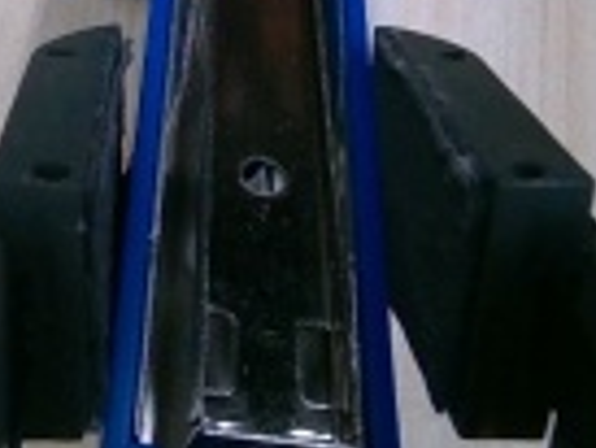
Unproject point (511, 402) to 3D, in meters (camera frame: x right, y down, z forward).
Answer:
(0.017, 0.015, 0.084)

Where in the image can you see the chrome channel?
[263, 23]

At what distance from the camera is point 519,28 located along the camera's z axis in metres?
0.17

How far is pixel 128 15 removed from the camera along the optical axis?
5.94 inches

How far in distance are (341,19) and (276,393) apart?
4.2cm

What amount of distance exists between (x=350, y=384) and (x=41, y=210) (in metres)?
0.03

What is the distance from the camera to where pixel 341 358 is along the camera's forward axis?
0.08 m

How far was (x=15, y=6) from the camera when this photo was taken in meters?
0.15

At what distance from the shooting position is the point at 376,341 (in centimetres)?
8.4

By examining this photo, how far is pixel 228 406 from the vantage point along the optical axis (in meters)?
0.08

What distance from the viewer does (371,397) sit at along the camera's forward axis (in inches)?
3.23

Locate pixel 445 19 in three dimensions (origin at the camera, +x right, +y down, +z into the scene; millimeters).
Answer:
(25, -36, 166)

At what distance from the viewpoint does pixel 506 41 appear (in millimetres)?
168
